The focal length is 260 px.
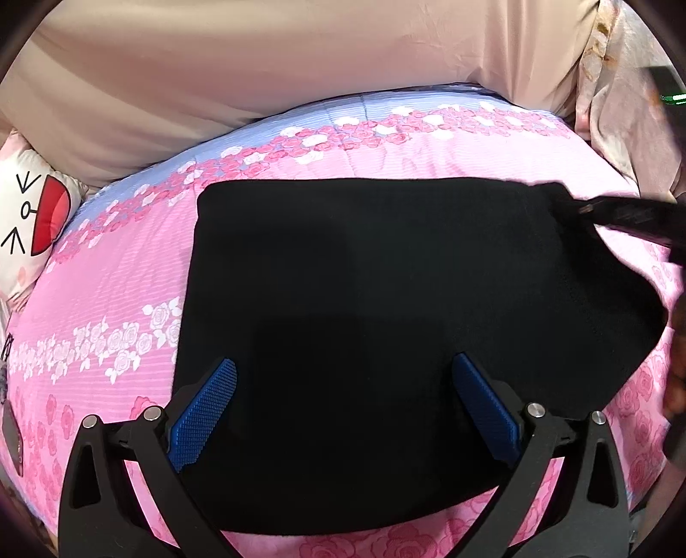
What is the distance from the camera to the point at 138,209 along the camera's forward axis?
0.31m

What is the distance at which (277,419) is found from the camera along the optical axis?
107 mm

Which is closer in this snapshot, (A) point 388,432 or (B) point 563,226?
(A) point 388,432

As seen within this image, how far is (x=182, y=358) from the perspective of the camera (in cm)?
12.9

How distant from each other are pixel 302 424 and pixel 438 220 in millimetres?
145

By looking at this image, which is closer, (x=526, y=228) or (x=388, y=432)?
(x=388, y=432)

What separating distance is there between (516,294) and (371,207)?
11.1 cm

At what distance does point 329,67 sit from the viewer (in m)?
0.31

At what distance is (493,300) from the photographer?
0.13m

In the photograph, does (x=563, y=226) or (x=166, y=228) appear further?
(x=166, y=228)

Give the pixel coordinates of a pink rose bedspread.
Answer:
(107, 300)

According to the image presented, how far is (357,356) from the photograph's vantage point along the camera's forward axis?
4.85 inches

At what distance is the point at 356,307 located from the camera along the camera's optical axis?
5.40 inches

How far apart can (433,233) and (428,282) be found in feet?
0.12

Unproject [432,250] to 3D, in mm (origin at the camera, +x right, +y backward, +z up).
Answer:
(55, -152, 18)

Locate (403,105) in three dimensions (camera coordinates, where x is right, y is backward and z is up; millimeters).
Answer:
(109, -384, 308)

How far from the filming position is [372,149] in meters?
0.30

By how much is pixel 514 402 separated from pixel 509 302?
3.11 inches
